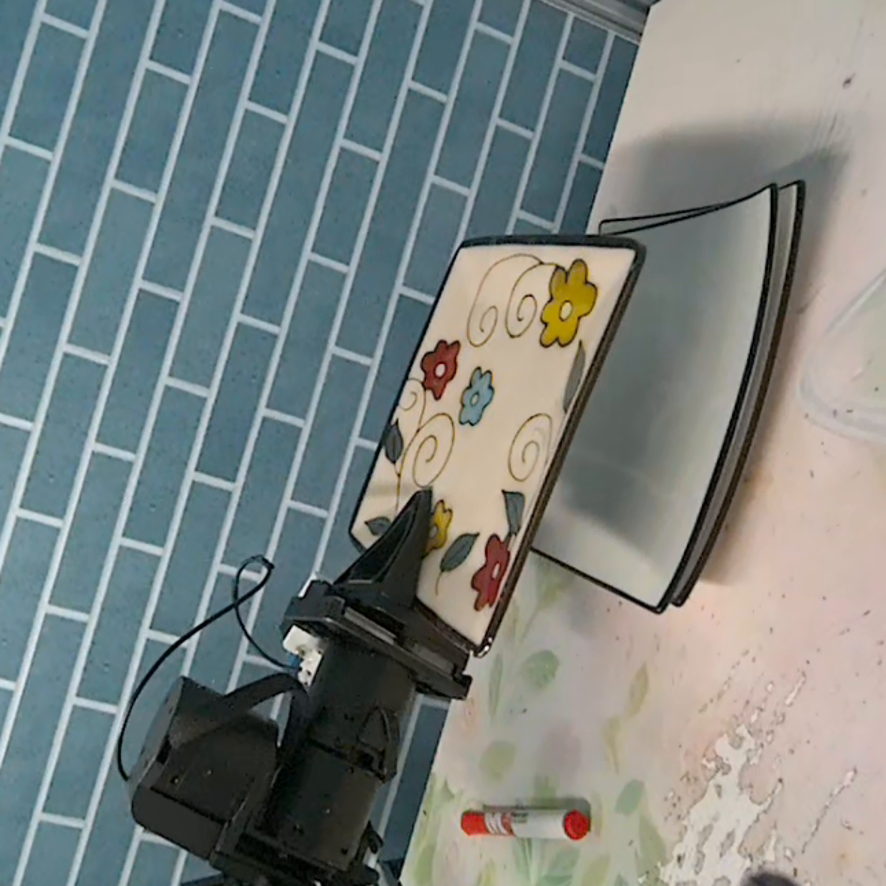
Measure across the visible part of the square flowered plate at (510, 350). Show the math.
Actual span ≈ 19.4 cm
Edges: (420, 576), (555, 236)
Span in the image = sqrt((555 - 420)^2 + (576 - 236)^2) = 366 px
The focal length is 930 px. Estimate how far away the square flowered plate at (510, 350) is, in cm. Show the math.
Depth = focal length * actual span / span in the image = 930 * 19.4 / 366 = 49.3 cm
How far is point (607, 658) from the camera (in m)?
0.569
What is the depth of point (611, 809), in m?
0.525
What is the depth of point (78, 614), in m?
0.747
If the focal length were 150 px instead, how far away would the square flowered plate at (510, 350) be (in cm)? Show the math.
Depth = focal length * actual span / span in the image = 150 * 19.4 / 366 = 8.0 cm
